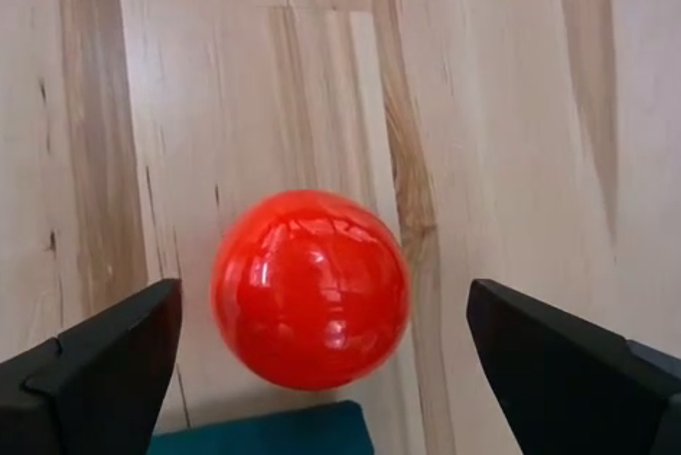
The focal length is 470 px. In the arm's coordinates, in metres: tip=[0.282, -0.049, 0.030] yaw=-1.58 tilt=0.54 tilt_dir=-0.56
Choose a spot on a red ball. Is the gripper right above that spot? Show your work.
Red ball: at (309, 309)
Spot straight below the gripper: (314, 300)
Gap right in the image: about -0.002 m
Gap up in the image: about -0.003 m
Image right, in the arm's axes = (cos(yaw), sin(yaw)) = (cos(-1.58), sin(-1.58)) = (-0.009, -1.000)
Image up, in the arm's axes = (-sin(yaw), cos(yaw)) = (1.000, -0.009)
Move = gap right * image right + gap up * image up = -0.002 * (-0.009, -1.000) + (-0.003) * (1.000, -0.009) = (-0.003, 0.002) m
New position = tip + move = (0.282, -0.049) + (-0.003, 0.002) = (0.279, -0.047) m
Distance to move = sqrt((-0.003)^2 + 0.002^2) = 0.004 m
Lined up (within 0.02 m)? 0.004 < 0.02, so yes
